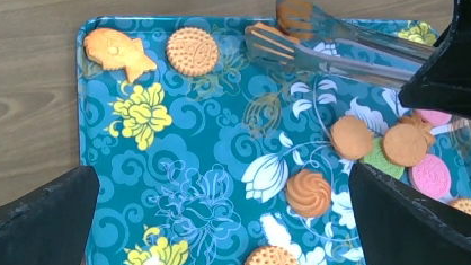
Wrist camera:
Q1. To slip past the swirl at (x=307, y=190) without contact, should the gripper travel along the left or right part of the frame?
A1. Left

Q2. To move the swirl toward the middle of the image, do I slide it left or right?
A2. Left

